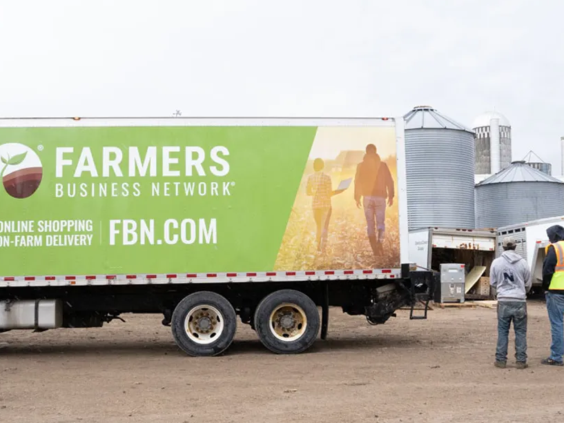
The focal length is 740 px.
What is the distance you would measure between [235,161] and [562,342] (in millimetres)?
5473

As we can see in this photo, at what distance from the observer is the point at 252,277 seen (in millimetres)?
11457

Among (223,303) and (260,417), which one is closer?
(260,417)

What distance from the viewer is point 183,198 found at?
1148 cm

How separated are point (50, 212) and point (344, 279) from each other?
15.3 feet

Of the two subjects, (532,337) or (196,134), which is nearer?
(196,134)

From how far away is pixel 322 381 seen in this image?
926 cm

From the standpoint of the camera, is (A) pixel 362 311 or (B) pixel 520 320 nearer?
(B) pixel 520 320

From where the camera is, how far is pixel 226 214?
453 inches

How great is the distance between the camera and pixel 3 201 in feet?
37.0

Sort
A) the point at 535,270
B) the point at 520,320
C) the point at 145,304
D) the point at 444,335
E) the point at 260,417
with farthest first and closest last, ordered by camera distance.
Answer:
1. the point at 535,270
2. the point at 444,335
3. the point at 145,304
4. the point at 520,320
5. the point at 260,417

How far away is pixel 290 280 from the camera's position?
453 inches

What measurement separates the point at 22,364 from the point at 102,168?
3192 millimetres

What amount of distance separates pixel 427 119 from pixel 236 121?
15.6 metres

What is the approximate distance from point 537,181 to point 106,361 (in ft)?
76.3

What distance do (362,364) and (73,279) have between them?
14.9 ft

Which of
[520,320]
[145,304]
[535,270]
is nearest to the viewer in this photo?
[520,320]

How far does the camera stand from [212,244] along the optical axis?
1143cm

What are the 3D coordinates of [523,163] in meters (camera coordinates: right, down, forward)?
(10.55, -2.11, 32.22)

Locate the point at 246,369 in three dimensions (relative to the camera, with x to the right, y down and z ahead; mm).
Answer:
(-501, 2205, 10285)

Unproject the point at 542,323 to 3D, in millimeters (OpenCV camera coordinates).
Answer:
(6080, 2606, 17161)

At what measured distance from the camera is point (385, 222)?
461 inches

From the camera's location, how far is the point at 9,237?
11.2 metres
